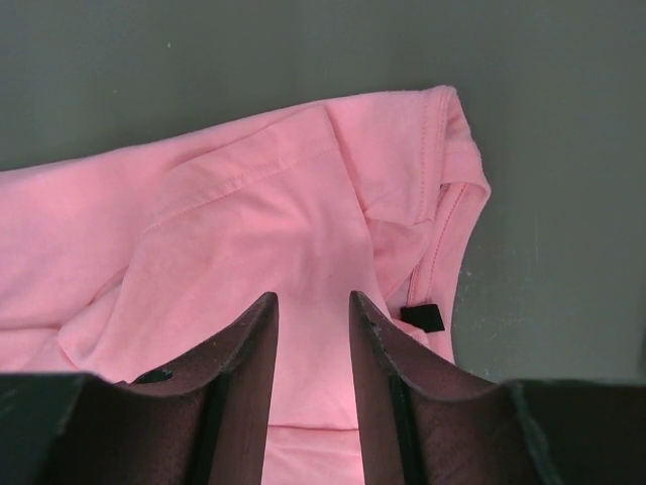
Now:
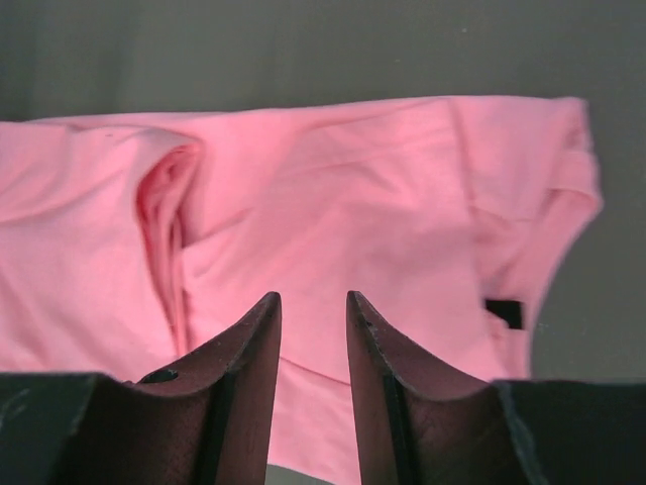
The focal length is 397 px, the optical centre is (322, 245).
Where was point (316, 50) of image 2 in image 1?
[25, 101]
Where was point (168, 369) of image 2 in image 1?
on the gripper
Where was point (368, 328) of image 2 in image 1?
on the gripper
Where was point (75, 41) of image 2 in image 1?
out of view
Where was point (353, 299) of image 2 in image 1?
on the gripper
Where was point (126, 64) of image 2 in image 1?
out of view
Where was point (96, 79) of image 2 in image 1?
out of view
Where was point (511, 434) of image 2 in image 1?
on the gripper
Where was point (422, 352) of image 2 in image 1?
on the gripper
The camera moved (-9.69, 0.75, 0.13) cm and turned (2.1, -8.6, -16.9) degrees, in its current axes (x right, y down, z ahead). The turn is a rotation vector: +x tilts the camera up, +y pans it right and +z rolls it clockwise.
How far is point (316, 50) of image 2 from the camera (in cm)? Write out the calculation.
Same point in image 1: (25, 101)
Lens distortion: small
Without the rotation = (25, 101) rotated by (-2.1, 8.6, 16.9) degrees = (157, 65)
Disparity in x = 157 − 316 = -159 px
Pixels from centre = 157 − 322 = -165 px
Depth = (focal length × move right − pixels from centre × move ahead) ÷ disparity = (397 × (-9.69) − (-165) × 0.13) ÷ (-159) = (-3846.93 − (-21.45)) ÷ (-159) = -3825.48 ÷ (-159) = 24.1 cm
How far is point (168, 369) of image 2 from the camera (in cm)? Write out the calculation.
Same point in image 1: it moves with the camera, so can't triangulate
Depth ≈ 7.8 cm
